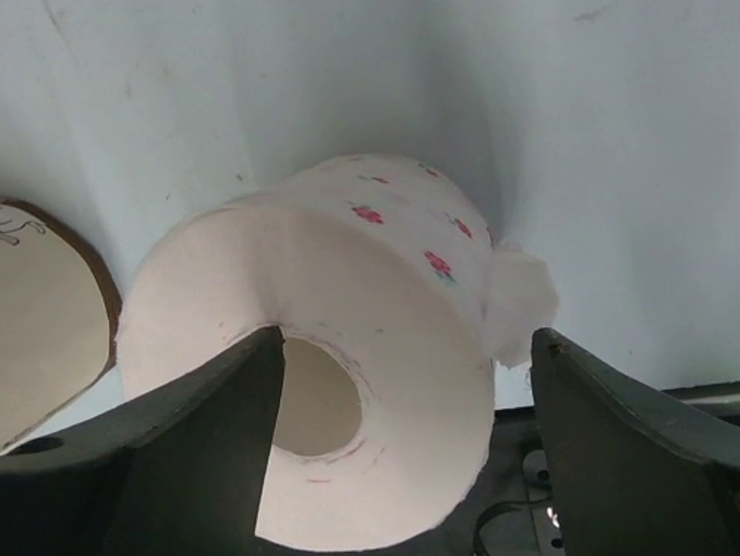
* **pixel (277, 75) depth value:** 0.250 m
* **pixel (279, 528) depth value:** 0.177 m
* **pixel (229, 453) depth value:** 0.107 m
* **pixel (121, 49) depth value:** 0.265 m
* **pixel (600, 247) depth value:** 0.238 m
